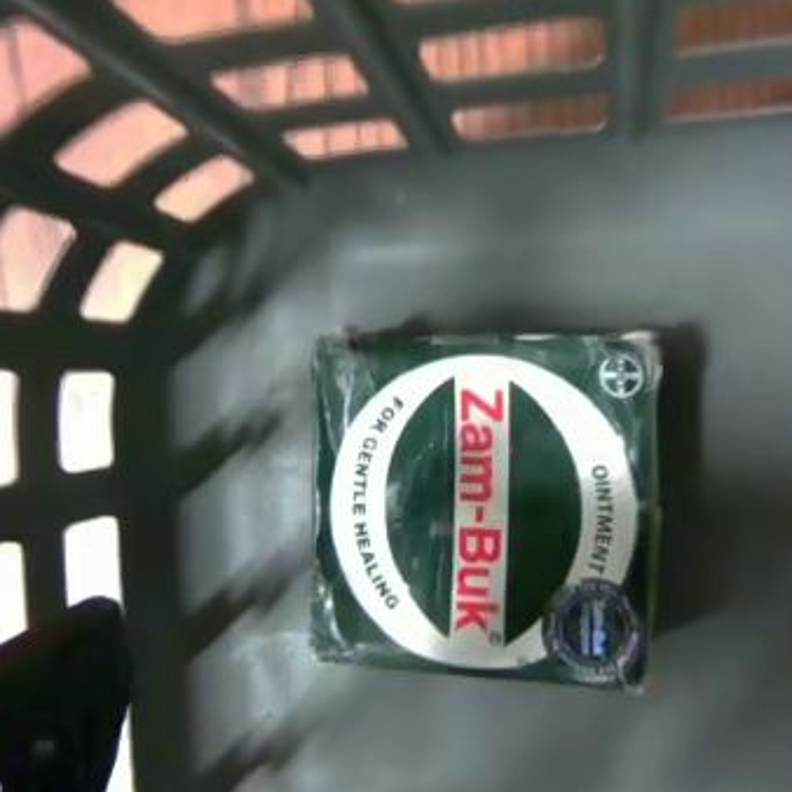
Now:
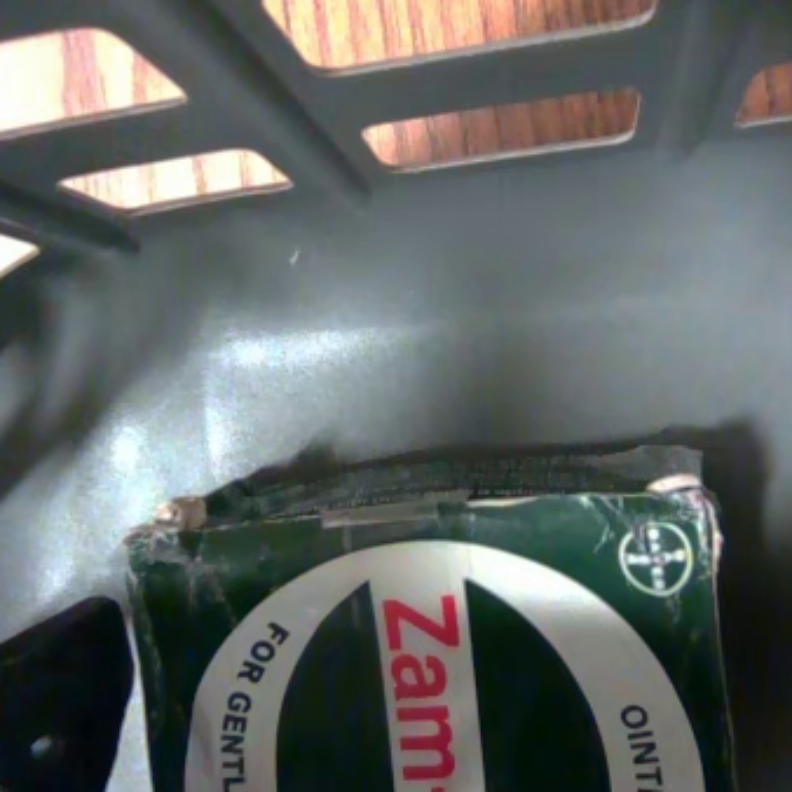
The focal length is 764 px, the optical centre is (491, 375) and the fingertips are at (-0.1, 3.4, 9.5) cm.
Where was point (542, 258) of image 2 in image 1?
[553, 204]
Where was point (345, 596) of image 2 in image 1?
[439, 384]
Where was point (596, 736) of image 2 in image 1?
[576, 483]
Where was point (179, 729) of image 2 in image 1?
[332, 457]
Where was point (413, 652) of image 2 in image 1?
[475, 422]
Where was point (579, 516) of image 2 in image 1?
[580, 349]
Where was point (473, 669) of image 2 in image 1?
[508, 436]
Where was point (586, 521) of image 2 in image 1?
[583, 352]
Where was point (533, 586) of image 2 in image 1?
[549, 388]
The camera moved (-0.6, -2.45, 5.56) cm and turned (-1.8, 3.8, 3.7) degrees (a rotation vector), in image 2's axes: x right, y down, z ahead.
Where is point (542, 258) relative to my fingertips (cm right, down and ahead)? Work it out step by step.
In image 1: (553, 204)
Lens distortion: small
Corrected for the turn = (553, 204) rotated by (1.8, -3.8, -3.7) degrees = (491, 177)
Disparity in y = 177 - 258 = -81 px
Pixels from centre = 177 - 375 = -198 px
Depth = (focal length * move down - pixels from centre * move ahead) / disparity = (764 * (-2.45) - (-198) * 5.56) / (-81) = (-1871.8 - (-1100.88)) / (-81) = -770.92 / (-81) = 9.5 cm
Right of the camera = (x - centre x) * depth / focal length = (542 - 491) * 9.5 / 764 = 0.6 cm
Down from the camera = (y - centre y) * depth / focal length = (258 - 375) * 9.5 / 764 = -1.5 cm
From the fingertips = (right, down, depth) - fingertips = (0.6, -1.5, 9.5) - (-0.1, 3.4, 9.5) = (0.7, -4.9, 0.0) cm
If I closed now, would that point be between the fingertips? no
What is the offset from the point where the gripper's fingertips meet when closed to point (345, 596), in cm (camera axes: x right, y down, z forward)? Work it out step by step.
In image 1: (439, 384)
Lens distortion: small
Corrected for the turn = (439, 384) rotated by (1.8, -3.8, -3.7) degrees = (388, 365)
Disparity in y = 365 - 596 = -231 px
Pixels from centre = 365 - 375 = -10 px
Depth = (focal length * move down - pixels from centre * move ahead) / disparity = (764 * (-2.45) - (-10) * 5.56) / (-231) = (-1871.8 - (-55.6)) / (-231) = -1816.2 / (-231) = 7.9 cm
Right of the camera = (x - centre x) * depth / focal length = (345 - 491) * 7.9 / 764 = -1.5 cm
Down from the camera = (y - centre y) * depth / focal length = (596 - 375) * 7.9 / 764 = 2.3 cm
From the fingertips = (right, down, depth) - fingertips = (-1.5, 2.3, 7.9) - (-0.1, 3.4, 9.5) = (-1.4, -1.1, -1.6) cm
If I closed now, would that point be between the fingertips? maybe
